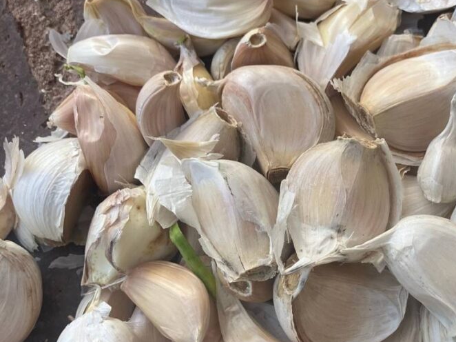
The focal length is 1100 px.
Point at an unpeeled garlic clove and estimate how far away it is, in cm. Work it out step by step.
Pixel: (339, 309)
Edges: (277, 311), (406, 306)
Span in pixels = √((406 − 277)² + (311 − 306)²) = 129 px
Actual span ≈ 3.1 cm
Distance from the camera = focal length × actual span ÷ span in pixels = 1100 × 3.1 ÷ 129 = 26.4 cm
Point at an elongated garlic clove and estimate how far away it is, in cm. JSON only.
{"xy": [437, 267], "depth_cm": 25.7}
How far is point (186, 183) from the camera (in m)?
0.269
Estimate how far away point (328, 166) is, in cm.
26.3
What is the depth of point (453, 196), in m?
0.273
